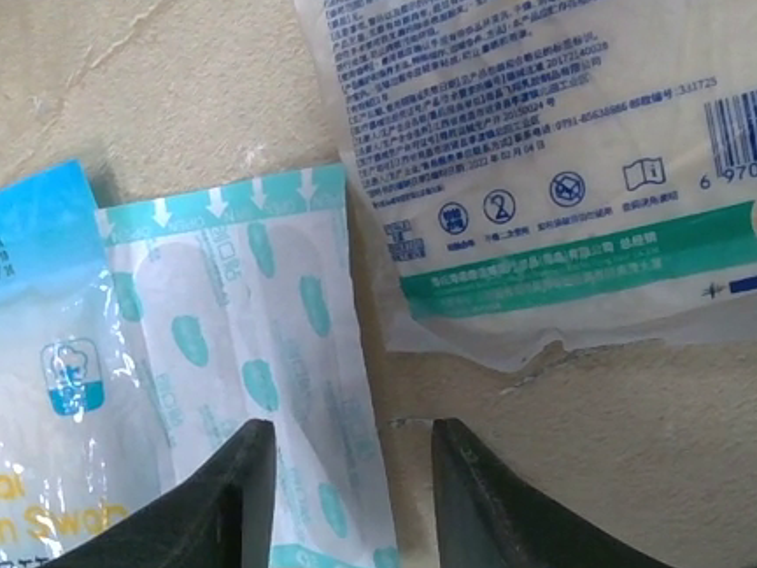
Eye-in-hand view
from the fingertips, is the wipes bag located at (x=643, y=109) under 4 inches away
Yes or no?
Yes.
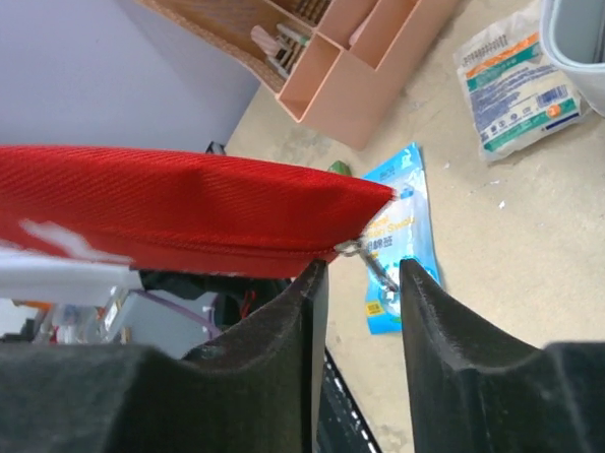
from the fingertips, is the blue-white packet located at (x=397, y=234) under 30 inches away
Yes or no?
Yes.
